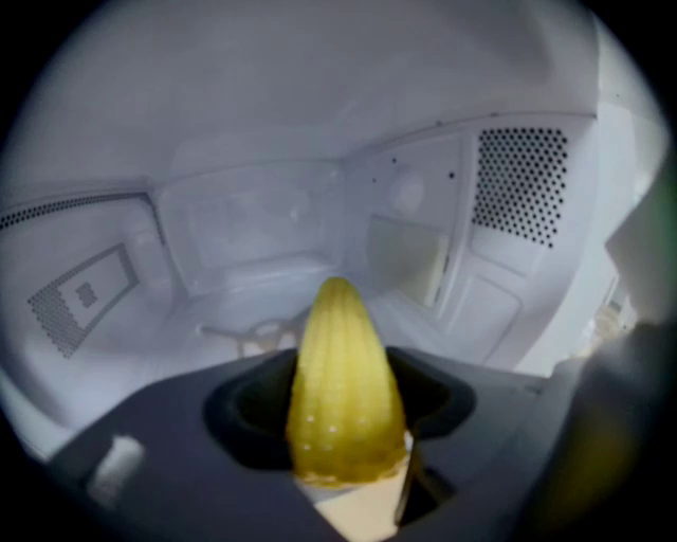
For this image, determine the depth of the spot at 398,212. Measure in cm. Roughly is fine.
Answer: 14 cm
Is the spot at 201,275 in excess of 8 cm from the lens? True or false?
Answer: True
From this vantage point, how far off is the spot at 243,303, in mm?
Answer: 193 mm
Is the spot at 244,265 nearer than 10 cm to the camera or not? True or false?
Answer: False
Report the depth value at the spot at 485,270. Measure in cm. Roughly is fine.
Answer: 8 cm
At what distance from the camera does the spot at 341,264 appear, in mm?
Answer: 264 mm
